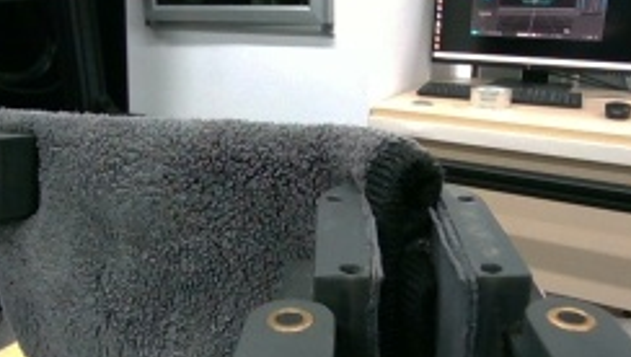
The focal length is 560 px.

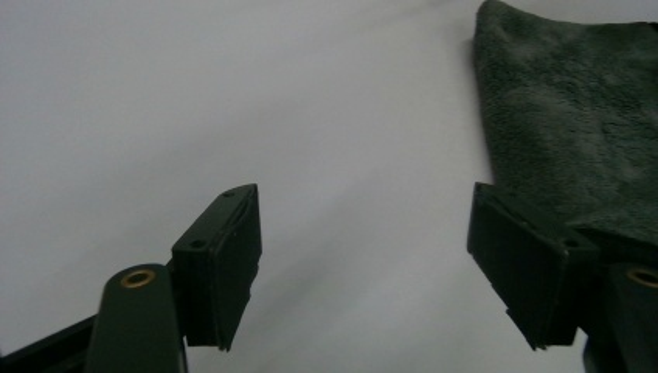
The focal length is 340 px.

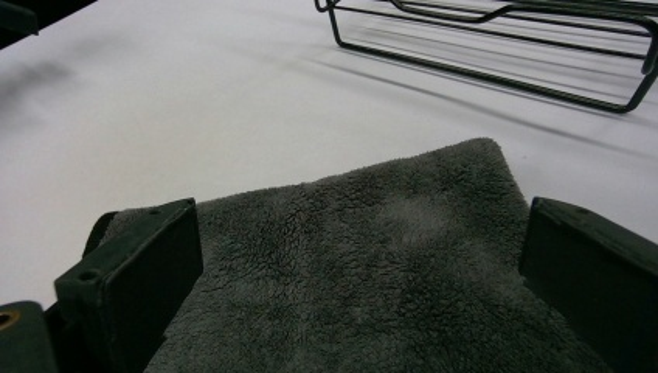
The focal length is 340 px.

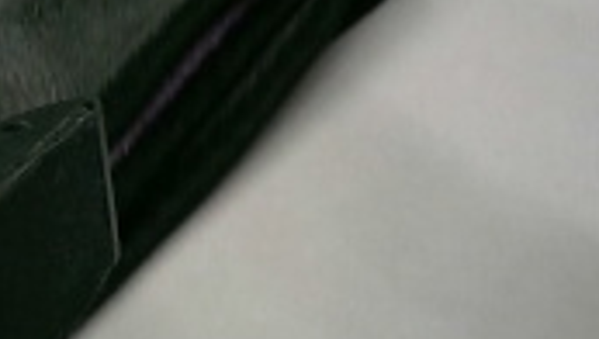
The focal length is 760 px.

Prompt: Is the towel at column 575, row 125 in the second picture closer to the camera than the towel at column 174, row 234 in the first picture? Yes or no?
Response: No.

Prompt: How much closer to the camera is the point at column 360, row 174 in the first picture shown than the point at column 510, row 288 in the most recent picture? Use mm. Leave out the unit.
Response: 31

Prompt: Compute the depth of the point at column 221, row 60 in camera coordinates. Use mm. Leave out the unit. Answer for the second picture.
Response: 213

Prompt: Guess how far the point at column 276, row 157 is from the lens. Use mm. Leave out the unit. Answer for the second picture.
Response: 179

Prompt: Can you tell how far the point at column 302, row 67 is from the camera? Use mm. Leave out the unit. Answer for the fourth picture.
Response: 175

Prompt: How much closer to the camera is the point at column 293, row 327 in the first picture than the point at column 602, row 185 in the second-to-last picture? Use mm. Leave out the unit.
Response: 85

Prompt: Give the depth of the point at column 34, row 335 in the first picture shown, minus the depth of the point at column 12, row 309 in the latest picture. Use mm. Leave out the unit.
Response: 104

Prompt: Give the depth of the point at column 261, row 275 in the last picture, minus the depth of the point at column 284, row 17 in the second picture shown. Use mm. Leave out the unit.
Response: -90

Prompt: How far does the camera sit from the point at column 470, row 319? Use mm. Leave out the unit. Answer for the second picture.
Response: 147

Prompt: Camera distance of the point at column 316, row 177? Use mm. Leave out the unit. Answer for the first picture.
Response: 114

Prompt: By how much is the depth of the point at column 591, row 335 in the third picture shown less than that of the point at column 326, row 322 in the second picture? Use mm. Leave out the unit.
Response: 68

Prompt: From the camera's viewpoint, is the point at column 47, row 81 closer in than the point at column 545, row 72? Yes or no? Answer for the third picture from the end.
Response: Yes.

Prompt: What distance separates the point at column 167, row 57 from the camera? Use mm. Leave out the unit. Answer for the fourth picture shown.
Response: 161

